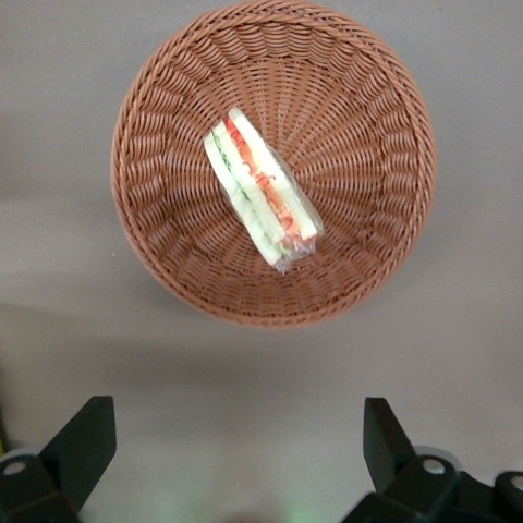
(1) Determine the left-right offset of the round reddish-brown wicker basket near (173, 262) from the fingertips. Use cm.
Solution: left by 8.7
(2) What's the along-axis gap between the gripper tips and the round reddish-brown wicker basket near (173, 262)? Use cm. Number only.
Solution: 26.8
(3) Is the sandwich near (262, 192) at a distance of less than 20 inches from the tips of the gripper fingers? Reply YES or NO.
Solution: YES
